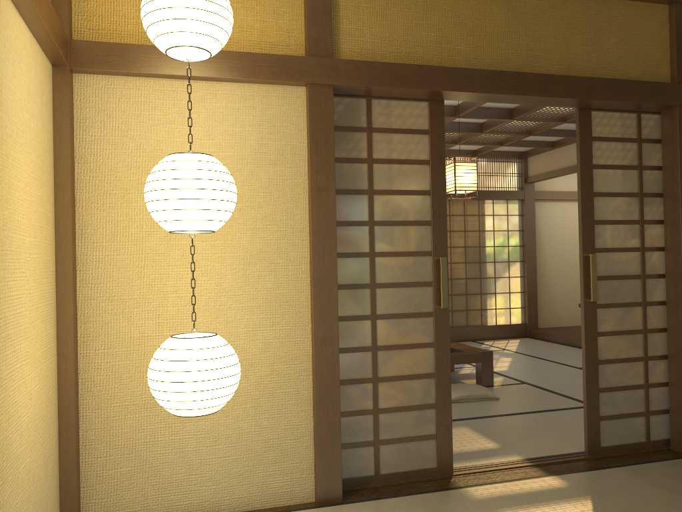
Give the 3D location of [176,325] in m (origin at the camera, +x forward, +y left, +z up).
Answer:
(2.99, 0.83, -0.35)

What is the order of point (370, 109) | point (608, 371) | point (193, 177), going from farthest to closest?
1. point (608, 371)
2. point (370, 109)
3. point (193, 177)

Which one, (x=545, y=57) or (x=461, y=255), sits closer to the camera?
(x=545, y=57)

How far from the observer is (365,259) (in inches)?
134

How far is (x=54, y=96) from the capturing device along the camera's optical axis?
9.07 ft

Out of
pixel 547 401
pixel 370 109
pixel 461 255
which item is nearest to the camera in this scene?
pixel 370 109

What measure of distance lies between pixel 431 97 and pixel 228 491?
8.02 feet

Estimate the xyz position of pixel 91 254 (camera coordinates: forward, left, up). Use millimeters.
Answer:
(2890, 1220, 8)

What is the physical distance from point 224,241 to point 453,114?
174 inches

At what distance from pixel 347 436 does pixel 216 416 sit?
0.78 metres

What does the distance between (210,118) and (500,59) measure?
1.75 m

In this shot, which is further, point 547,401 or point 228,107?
point 547,401

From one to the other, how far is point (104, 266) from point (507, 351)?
21.0 feet

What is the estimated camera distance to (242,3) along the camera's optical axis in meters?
3.11

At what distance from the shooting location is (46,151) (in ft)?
8.56

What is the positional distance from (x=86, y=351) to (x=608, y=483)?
2880mm

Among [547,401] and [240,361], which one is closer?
[240,361]

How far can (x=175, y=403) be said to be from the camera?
221 centimetres

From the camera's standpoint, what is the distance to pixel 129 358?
2927 mm

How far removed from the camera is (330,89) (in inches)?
125

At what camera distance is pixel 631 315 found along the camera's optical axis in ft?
12.7

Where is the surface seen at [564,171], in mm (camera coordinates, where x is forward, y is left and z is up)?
(8576, -3244, 1223)

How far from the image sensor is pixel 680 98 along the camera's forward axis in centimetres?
377
